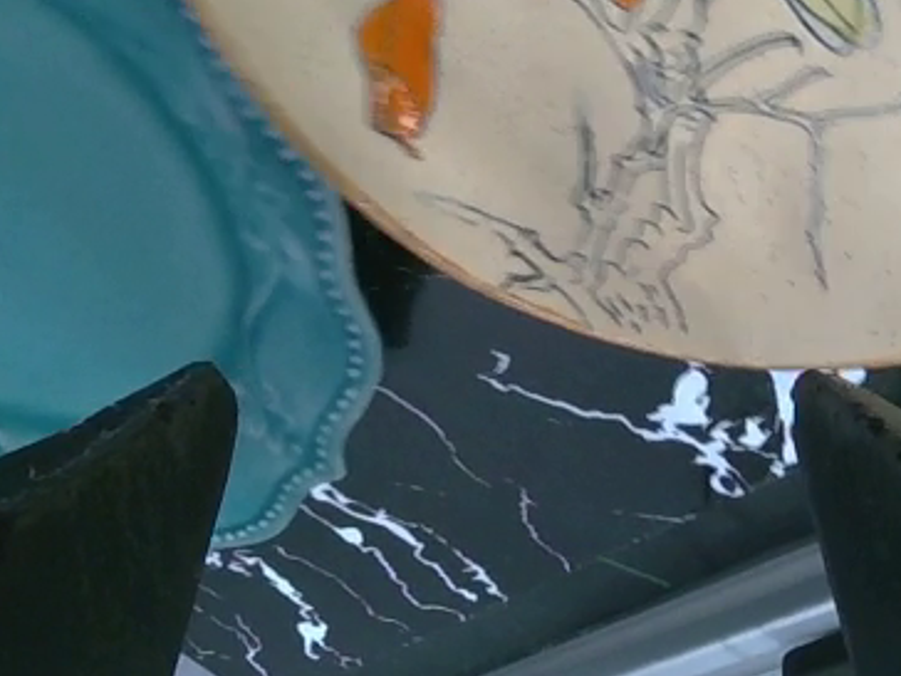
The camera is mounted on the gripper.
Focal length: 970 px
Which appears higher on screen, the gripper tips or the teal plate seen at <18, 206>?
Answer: the teal plate seen at <18, 206>
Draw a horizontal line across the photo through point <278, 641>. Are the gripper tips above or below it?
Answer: above
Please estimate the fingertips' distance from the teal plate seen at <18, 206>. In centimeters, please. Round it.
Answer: 13 centimeters
